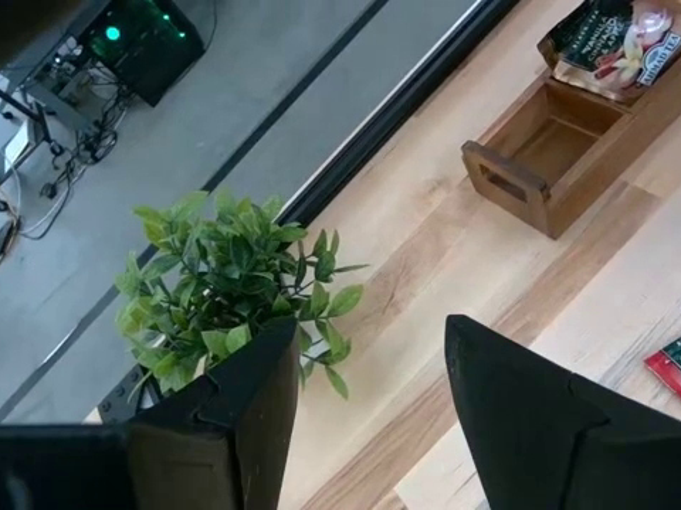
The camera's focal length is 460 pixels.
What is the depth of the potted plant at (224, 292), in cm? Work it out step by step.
True size ≈ 15.8 cm
Endpoints: (119, 289), (360, 297)
Size in pixels = √((360 - 119)² + (297 - 289)²) = 241 px
Distance = focal length × true size / size in pixels = 460 × 15.8 / 241 = 30.2 cm
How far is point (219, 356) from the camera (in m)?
0.29
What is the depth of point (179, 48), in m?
2.50
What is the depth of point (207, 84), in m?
2.44
